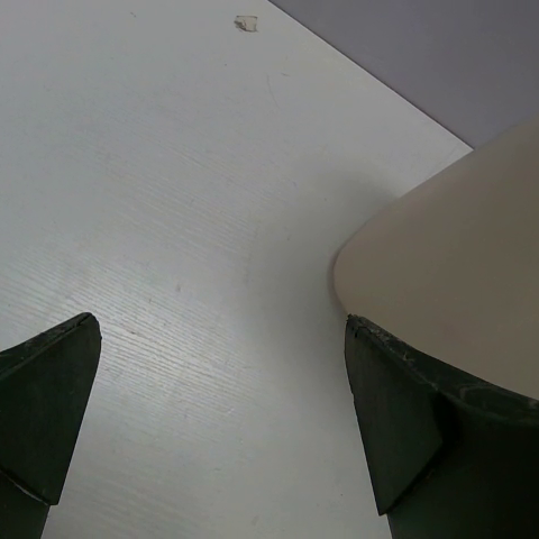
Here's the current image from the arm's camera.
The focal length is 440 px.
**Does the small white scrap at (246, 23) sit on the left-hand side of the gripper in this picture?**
No.

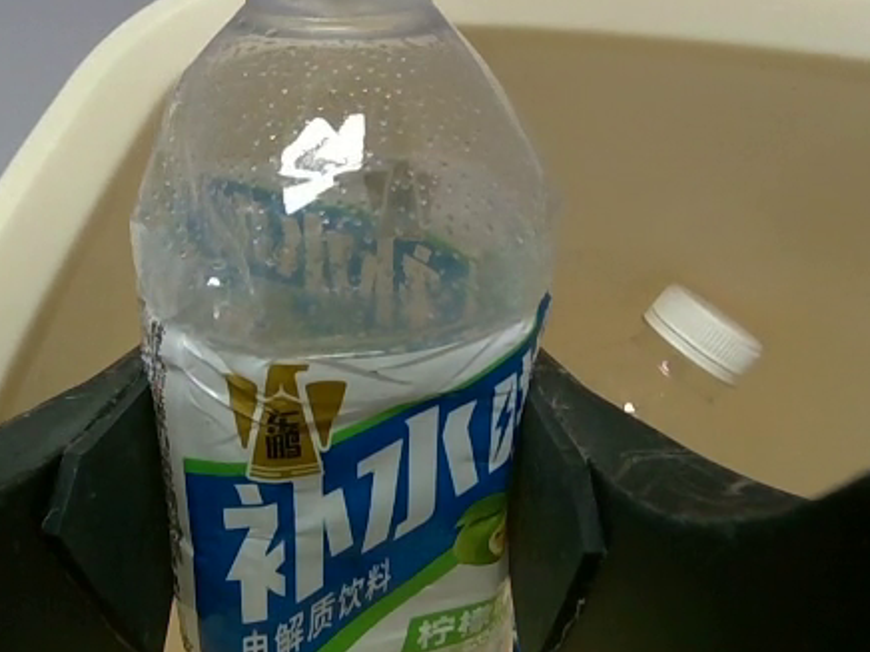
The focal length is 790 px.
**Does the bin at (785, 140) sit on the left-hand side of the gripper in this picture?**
No.

